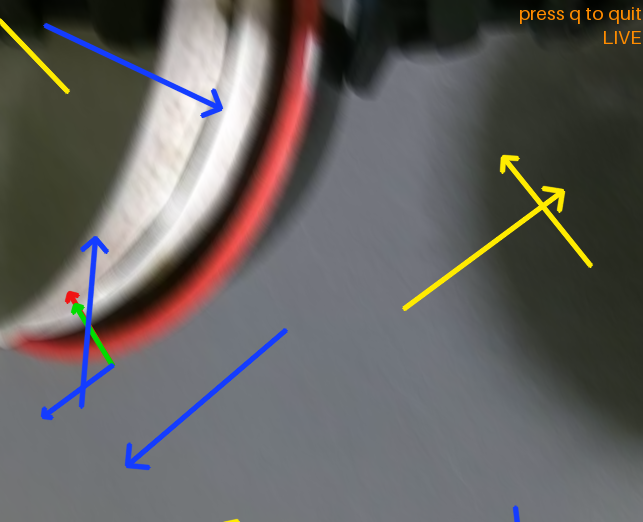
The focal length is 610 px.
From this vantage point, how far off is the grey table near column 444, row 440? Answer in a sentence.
The estimated depth of the grey table near column 444, row 440 from the camera is 223 millimeters.
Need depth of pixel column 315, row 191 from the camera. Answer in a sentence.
The picture puts pixel column 315, row 191 at a depth of 229 millimeters.
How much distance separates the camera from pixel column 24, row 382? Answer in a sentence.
Pixel column 24, row 382 is at a depth of 329 millimeters.
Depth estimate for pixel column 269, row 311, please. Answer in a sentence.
Pixel column 269, row 311 appears at a camera distance of 246 millimeters.
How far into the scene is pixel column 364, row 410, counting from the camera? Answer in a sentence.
From the lens, pixel column 364, row 410 is about 235 millimeters away.
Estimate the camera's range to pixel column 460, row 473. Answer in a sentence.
The depth at pixel column 460, row 473 is 221 millimeters.
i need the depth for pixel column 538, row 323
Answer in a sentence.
Pixel column 538, row 323 has a depth from the camera of 201 millimeters.
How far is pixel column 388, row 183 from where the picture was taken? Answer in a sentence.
The depth of pixel column 388, row 183 is 217 millimeters.
